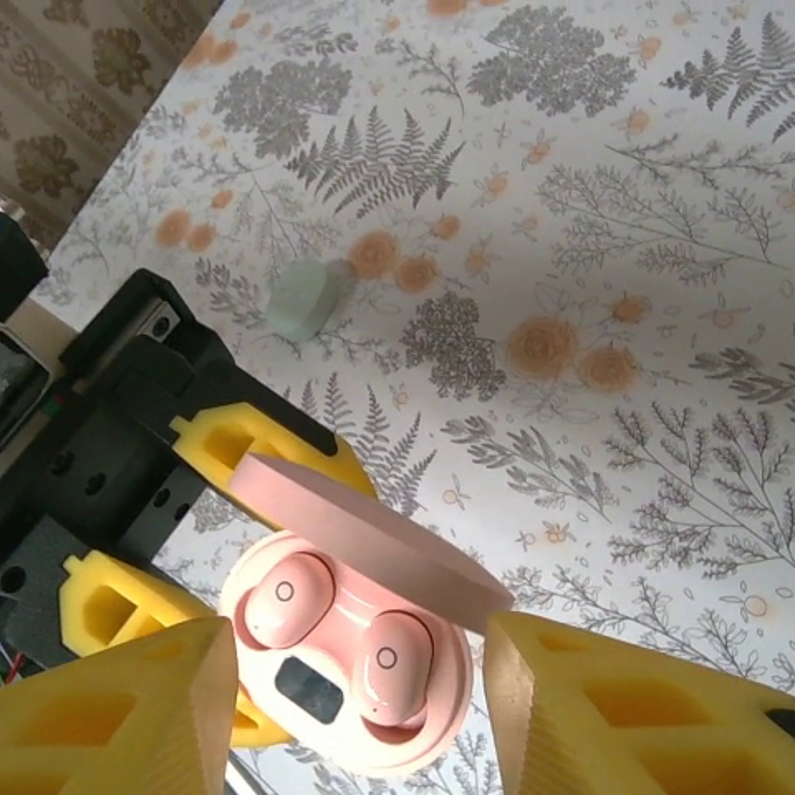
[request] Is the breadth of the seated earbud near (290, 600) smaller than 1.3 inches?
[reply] yes
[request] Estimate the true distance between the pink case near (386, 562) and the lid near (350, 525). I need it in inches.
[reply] roughly 0.3 inches
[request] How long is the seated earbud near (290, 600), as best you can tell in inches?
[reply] Looks like 0.9 inches.
